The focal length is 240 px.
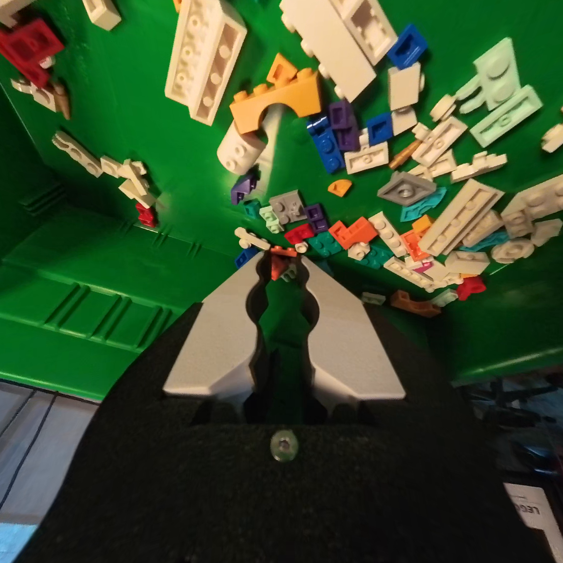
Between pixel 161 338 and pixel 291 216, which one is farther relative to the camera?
pixel 291 216

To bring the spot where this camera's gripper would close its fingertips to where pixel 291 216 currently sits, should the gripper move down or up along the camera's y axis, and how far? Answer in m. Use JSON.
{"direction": "up", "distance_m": 0.019}

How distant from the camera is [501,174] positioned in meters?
0.10

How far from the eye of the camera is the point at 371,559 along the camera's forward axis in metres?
0.04

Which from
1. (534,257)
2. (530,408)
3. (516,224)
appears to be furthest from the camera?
(530,408)

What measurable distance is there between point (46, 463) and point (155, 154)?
2582 mm

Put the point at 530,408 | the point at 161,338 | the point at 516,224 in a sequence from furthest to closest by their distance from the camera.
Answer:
the point at 530,408, the point at 516,224, the point at 161,338

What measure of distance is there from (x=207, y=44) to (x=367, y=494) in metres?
0.12

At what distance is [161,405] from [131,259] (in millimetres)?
117

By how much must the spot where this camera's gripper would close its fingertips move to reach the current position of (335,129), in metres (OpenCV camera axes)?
(0.021, -0.044, -0.060)

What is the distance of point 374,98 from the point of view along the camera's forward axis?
0.08 meters

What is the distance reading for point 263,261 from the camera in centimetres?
12.4

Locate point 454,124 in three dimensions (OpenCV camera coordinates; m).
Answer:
(0.060, -0.054, 0.082)

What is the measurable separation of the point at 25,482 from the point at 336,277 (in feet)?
8.58

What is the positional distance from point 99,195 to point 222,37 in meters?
0.12

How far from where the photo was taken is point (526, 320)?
117 millimetres

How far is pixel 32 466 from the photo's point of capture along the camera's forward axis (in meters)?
1.61

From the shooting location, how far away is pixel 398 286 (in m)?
0.16

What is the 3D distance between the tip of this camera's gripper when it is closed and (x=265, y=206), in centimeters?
3.6

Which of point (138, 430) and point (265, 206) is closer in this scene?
point (138, 430)

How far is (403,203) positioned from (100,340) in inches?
6.50

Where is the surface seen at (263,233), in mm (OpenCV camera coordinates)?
(-11, -30, 146)

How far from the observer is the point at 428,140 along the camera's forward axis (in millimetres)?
86

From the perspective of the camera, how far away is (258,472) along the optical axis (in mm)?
46

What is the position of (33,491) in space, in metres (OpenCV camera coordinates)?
(-1.660, 1.407, 1.584)

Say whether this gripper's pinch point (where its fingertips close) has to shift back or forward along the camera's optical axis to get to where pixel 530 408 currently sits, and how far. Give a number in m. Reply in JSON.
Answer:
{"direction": "forward", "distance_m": 1.643}

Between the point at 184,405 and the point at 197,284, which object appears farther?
the point at 197,284
